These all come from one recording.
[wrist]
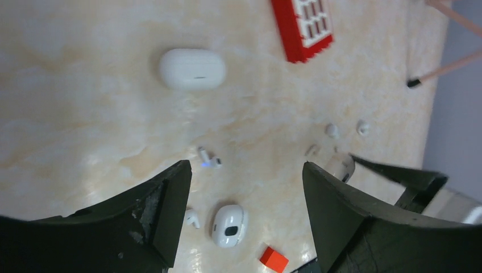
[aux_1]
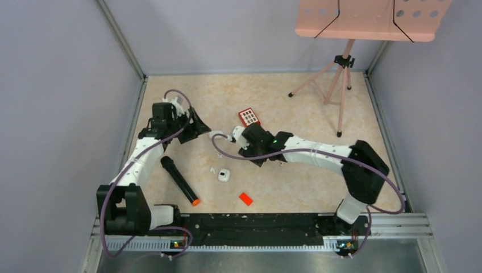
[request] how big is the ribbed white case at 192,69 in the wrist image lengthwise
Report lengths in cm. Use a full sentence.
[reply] In the real world, the longest dimension of the ribbed white case at 192,69 in the wrist image is about 6.5 centimetres.
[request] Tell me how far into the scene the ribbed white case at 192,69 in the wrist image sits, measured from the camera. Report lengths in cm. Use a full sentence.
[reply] The estimated depth of the ribbed white case at 192,69 in the wrist image from the camera is 23.1 centimetres.
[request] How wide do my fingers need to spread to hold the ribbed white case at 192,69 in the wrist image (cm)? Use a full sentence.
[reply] The span of the ribbed white case at 192,69 in the wrist image from edge to edge is 3.9 centimetres.
